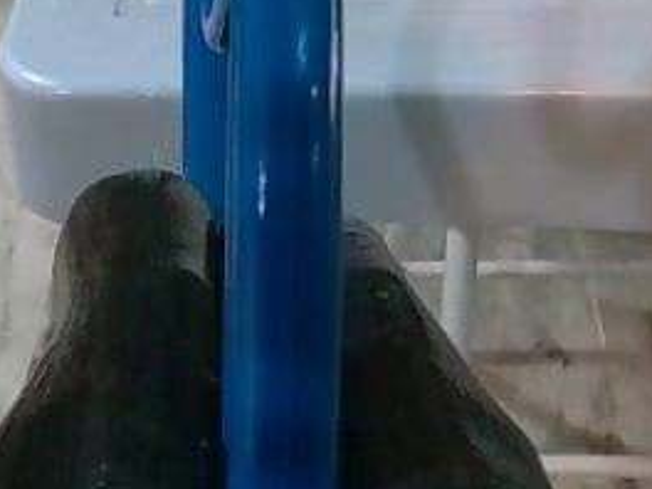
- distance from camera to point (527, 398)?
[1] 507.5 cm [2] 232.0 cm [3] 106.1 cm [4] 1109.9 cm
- [3]
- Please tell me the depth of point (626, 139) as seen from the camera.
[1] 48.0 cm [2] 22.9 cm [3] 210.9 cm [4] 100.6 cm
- [2]
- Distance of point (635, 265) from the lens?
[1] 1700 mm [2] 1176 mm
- [2]
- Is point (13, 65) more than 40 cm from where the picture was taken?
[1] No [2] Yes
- [1]
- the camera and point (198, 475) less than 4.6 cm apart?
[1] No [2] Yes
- [1]
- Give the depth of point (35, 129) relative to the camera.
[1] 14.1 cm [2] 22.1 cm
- [2]
